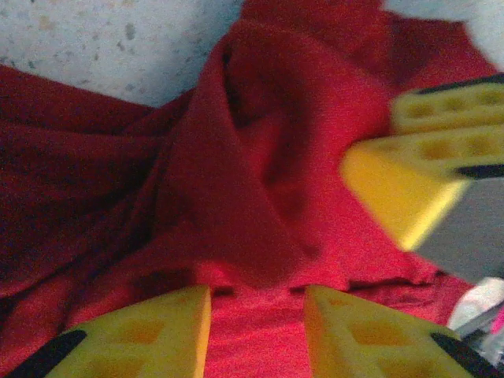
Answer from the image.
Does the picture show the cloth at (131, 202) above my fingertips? yes
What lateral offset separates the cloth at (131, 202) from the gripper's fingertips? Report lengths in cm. 5cm left
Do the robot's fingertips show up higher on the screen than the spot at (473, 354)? yes
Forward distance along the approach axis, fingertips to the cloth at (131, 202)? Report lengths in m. approximately 0.04m
